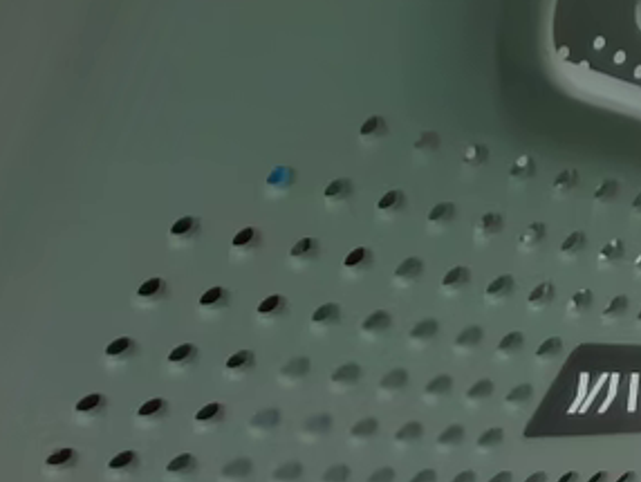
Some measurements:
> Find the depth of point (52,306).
roughly 17.5 centimetres
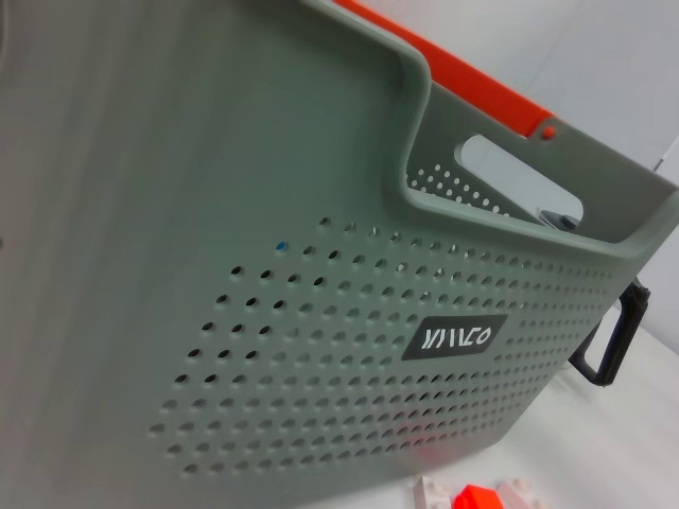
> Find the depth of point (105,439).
roughly 19.4 centimetres
